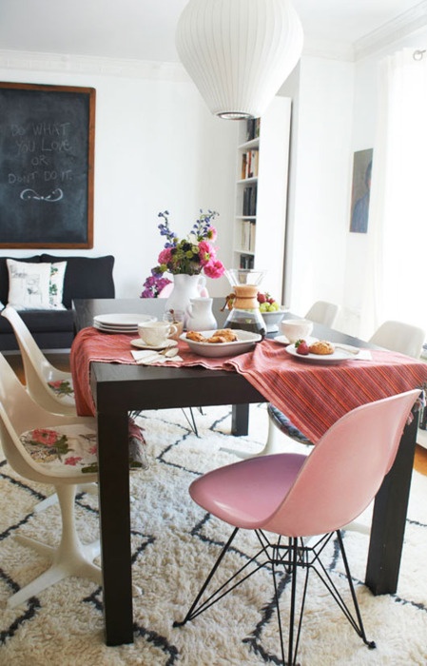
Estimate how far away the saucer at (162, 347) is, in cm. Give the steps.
Edges: (130, 344), (177, 344)
Real size ~ 15.0 cm
Size in the image = 177 - 130 = 47 px
Focal length ~ 610 px
Distance from the camera = focal length * real size / size in the image = 610 * 15.0 / 47 = 194.7 cm
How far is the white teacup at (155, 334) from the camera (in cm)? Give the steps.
Edges: (138, 334), (172, 334)
Real size ~ 10.8 cm
Size in the image = 172 - 138 = 34 px
Distance from the camera = focal length * real size / size in the image = 610 * 10.8 / 34 = 193.8 cm
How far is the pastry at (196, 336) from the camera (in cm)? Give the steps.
Edges: (185, 334), (206, 339)
Real size ~ 6.6 cm
Size in the image = sqrt((206 - 185)**2 + (339 - 334)**2) = 22 px
Distance from the camera = focal length * real size / size in the image = 610 * 6.6 / 22 = 183.0 cm
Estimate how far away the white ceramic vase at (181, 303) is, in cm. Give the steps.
Edges: (184, 274), (184, 326)
Real size ~ 20.2 cm
Size in the image = 326 - 274 = 52 px
Distance from the camera = focal length * real size / size in the image = 610 * 20.2 / 52 = 237.0 cm
